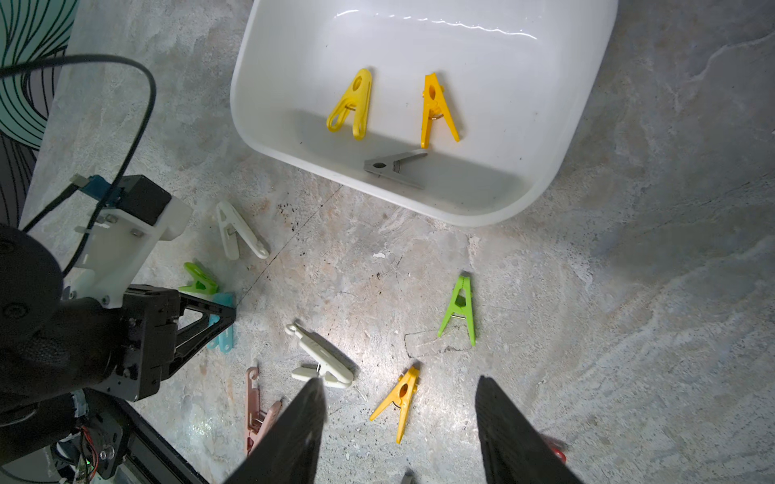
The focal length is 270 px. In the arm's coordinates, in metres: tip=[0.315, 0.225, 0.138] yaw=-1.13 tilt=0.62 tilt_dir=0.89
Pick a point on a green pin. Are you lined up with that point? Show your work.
Green pin: at (458, 309)
Spot straight below the gripper: (442, 323)
Error right in the picture ≈ 0.013 m
Error up in the picture ≈ 0.011 m
Picture right, in the arm's axes = (cos(yaw), sin(yaw)) = (cos(-1.13), sin(-1.13)) = (0.427, -0.904)
Picture up, in the arm's axes = (-sin(yaw), cos(yaw)) = (0.904, 0.427)
Move = error right × picture right + error up × picture up = 0.013 × (0.427, -0.904) + 0.011 × (0.904, 0.427) = (0.015, -0.007) m
New position = tip + move = (0.315, 0.225) + (0.015, -0.007) = (0.330, 0.218) m
Distance to move = √(0.015² + (-0.007)²) = 0.017 m
Lined up (within 0.02 m)? 0.017 < 0.02, so yes
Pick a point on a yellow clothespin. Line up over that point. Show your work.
Yellow clothespin: at (353, 101)
Spot straight below the gripper: (442, 323)
Error right in the picture ≈ -0.078 m
Error up in the picture ≈ 0.178 m
Picture right, in the arm's axes = (cos(yaw), sin(yaw)) = (cos(-1.13), sin(-1.13)) = (0.427, -0.904)
Picture up, in the arm's axes = (-sin(yaw), cos(yaw)) = (0.904, 0.427)
Move = error right × picture right + error up × picture up = -0.078 × (0.427, -0.904) + 0.178 × (0.904, 0.427) = (0.128, 0.147) m
New position = tip + move = (0.315, 0.225) + (0.128, 0.147) = (0.443, 0.372) m
Distance to move = √(0.128² + 0.147²) = 0.195 m
Lined up to begin with (within 0.02 m)? 0.195 ≥ 0.02, so no
